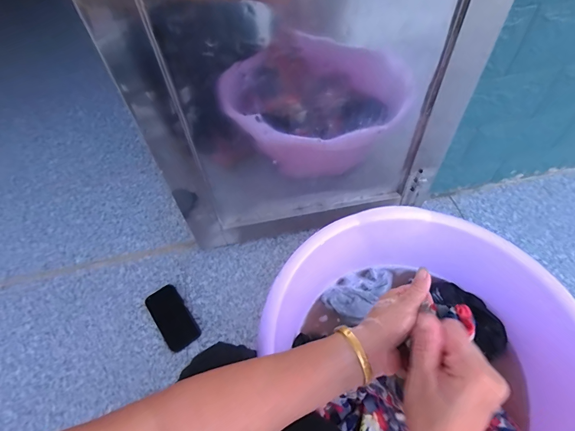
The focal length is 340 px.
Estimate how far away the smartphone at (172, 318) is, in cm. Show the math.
Edges: (156, 291), (188, 344)
Physical size parallel to the image plane ≈ 14.8 cm
Size in the image = √((188 - 156)² + (344 - 291)²) = 62 px
Distance = focal length × physical size / size in the image = 340 × 14.8 / 62 = 81.2 cm
